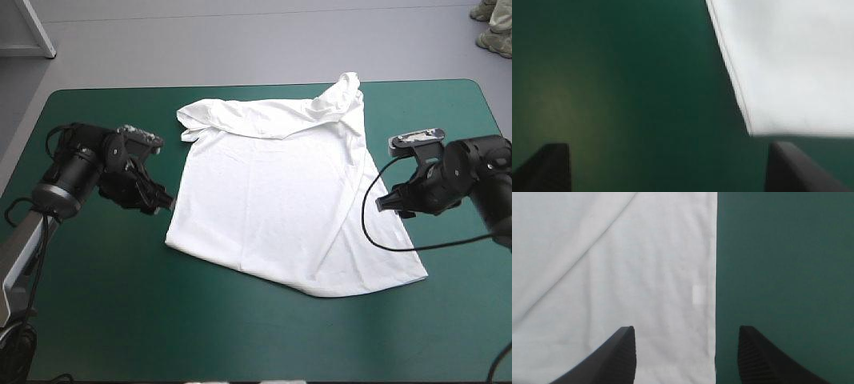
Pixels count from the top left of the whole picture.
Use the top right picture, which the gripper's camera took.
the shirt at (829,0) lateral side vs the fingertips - Right
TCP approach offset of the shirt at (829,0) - 12.5 cm
